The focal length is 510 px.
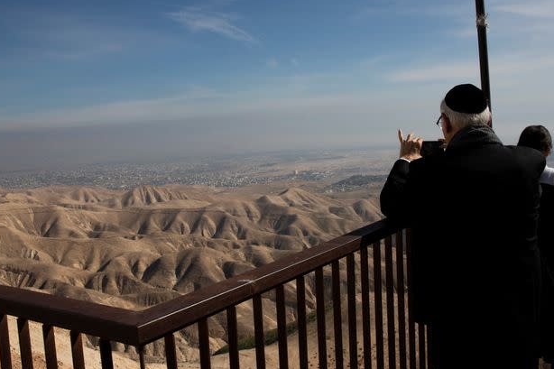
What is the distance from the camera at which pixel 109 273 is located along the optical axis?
200ft

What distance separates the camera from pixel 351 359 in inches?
96.3

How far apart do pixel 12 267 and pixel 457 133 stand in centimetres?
6297

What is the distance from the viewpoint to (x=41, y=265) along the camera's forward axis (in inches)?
2271

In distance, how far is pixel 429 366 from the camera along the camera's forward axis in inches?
123

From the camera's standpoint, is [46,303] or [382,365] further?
[382,365]

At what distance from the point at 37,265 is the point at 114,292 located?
9279mm

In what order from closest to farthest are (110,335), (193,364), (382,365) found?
(110,335) → (382,365) → (193,364)

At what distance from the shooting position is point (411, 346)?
3048mm

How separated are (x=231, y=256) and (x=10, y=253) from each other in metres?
27.4

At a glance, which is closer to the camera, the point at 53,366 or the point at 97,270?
the point at 53,366

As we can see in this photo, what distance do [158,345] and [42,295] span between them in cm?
4898

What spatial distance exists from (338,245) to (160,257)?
6814cm

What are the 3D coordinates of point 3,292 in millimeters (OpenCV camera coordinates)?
(-882, 349, 1651)

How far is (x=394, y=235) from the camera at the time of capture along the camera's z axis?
2874 millimetres

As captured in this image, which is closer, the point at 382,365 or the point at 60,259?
the point at 382,365

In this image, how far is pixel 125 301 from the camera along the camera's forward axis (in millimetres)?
52037

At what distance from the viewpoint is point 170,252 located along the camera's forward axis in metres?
72.3

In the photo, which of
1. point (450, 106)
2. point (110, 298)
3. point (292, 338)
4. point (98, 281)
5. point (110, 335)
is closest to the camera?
point (110, 335)

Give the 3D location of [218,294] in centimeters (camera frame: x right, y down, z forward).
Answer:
(-18, 34, 160)

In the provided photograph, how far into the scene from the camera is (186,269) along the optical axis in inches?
2519

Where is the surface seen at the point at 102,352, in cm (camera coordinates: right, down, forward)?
(-49, 47, 144)

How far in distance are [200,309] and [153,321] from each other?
0.60ft
